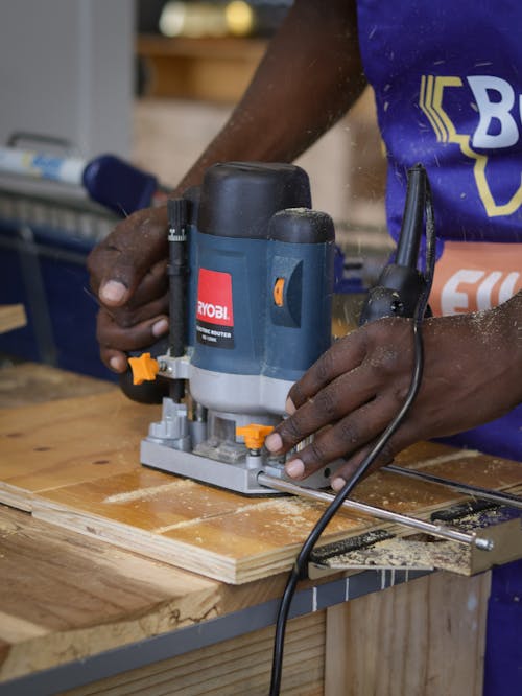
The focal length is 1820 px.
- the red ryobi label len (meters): 0.06
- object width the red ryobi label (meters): 0.03
